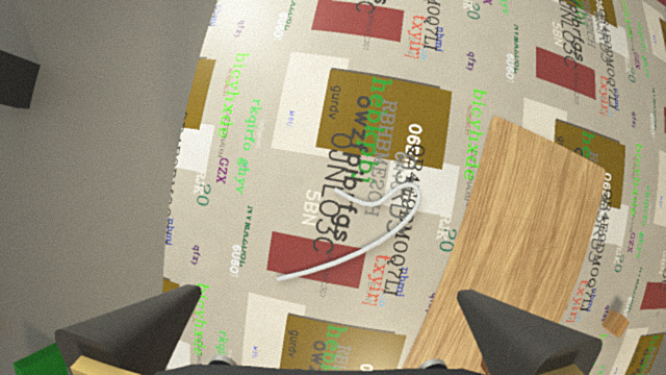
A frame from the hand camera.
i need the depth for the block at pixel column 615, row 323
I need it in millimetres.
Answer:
304 millimeters
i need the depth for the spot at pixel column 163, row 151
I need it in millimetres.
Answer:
1115 millimeters
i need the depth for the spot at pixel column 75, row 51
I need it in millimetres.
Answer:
1169 millimeters
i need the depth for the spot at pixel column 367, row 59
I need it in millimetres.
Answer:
359 millimeters
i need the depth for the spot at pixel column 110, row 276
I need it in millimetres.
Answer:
1138 millimeters
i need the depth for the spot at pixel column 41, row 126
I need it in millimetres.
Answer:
1185 millimeters
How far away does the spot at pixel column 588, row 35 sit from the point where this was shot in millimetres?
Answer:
333 millimeters
